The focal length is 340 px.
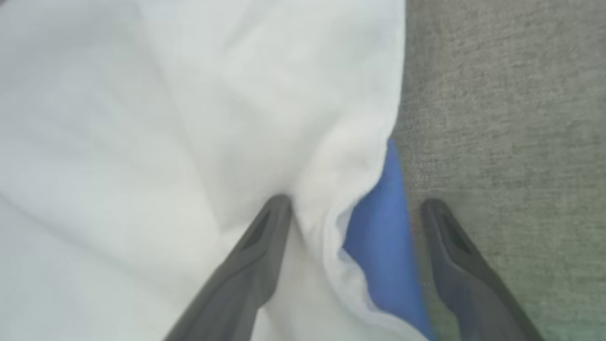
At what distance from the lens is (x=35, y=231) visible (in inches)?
7.38

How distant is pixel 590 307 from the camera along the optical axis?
2.71 inches

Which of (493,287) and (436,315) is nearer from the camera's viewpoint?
(493,287)

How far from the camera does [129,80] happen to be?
0.505 ft

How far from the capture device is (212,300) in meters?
0.072

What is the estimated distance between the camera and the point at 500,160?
3.17 inches

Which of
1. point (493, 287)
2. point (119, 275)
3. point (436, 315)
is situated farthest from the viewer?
point (119, 275)

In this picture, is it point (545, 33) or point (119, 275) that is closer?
point (545, 33)

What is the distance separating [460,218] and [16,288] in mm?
232

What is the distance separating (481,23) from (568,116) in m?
0.033

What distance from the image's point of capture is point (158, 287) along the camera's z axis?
5.63 inches

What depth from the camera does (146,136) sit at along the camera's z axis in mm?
152

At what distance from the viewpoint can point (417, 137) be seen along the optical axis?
0.297ft

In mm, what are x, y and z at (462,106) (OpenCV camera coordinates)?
(43, -17, 86)

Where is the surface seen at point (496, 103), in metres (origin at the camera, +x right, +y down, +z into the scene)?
(0.050, -0.017, 0.082)

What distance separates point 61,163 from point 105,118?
0.108ft
